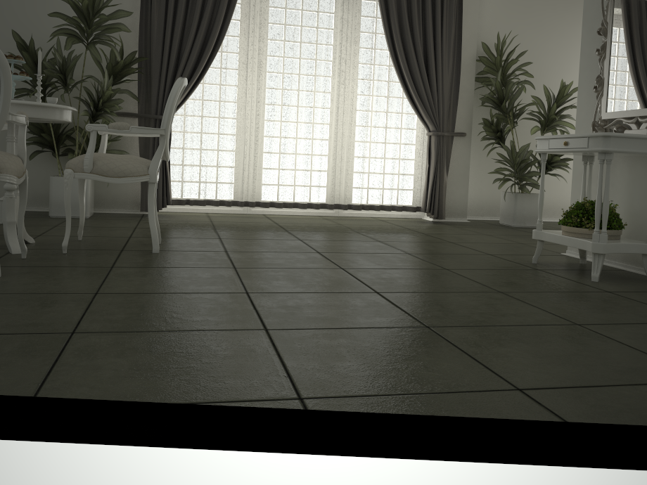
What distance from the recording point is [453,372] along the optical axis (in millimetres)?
1785

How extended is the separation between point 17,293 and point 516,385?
191 centimetres

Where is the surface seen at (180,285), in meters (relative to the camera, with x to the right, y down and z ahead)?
(-0.64, 0.19, 2.79)

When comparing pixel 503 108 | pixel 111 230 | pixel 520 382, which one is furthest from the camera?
pixel 503 108

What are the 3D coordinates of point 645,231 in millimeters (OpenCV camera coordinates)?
(1919, -66, 3708)

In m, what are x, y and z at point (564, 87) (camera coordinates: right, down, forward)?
(2.52, -1.62, 6.40)

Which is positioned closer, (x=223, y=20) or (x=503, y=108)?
(x=223, y=20)

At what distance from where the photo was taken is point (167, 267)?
126 inches

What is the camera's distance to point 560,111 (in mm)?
6510

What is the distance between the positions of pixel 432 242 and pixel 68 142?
354 cm

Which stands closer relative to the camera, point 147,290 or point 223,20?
point 147,290

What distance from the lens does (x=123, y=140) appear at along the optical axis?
234 inches

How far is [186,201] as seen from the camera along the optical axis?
613 cm

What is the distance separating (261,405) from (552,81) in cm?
679

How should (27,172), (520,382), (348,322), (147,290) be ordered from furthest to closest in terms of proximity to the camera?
(27,172)
(147,290)
(348,322)
(520,382)

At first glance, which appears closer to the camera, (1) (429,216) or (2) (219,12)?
(2) (219,12)

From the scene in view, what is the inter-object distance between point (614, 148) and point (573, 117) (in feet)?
14.5

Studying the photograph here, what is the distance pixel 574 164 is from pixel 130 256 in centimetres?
305

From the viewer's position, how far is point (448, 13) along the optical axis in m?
6.28

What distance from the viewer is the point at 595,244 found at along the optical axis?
3366mm

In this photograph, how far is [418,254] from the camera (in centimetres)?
410

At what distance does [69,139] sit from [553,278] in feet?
13.9

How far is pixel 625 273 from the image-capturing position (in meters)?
3.73
